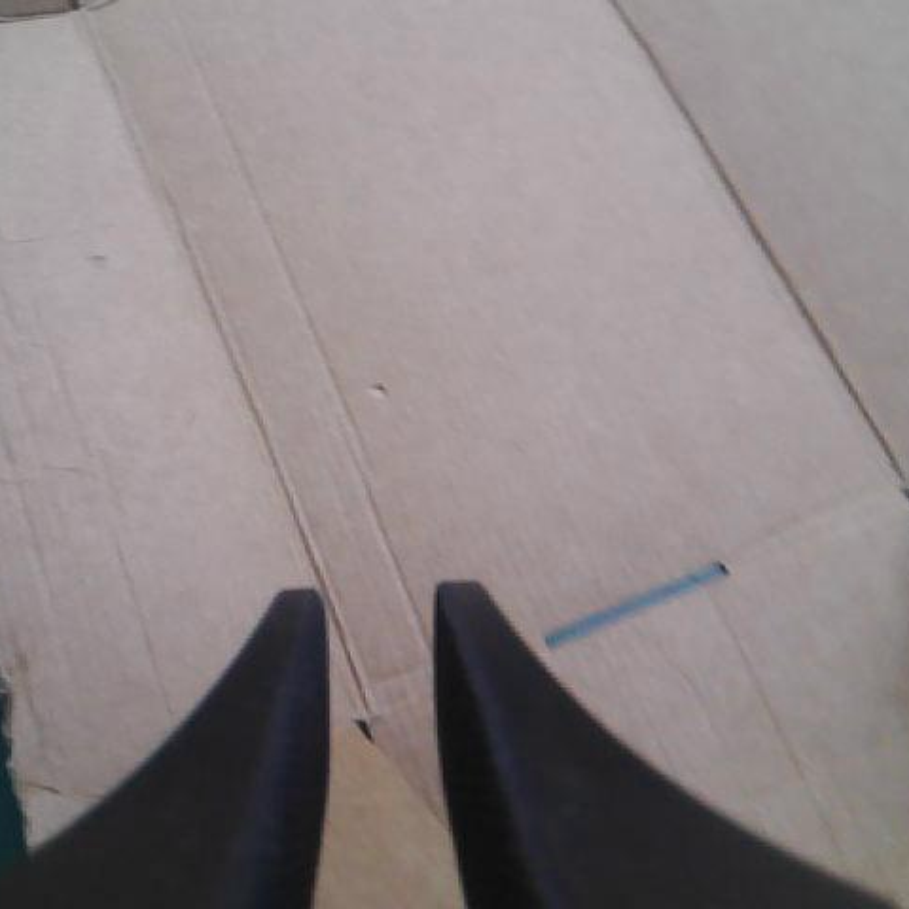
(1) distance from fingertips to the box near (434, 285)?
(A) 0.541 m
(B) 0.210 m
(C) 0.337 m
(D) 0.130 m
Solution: B
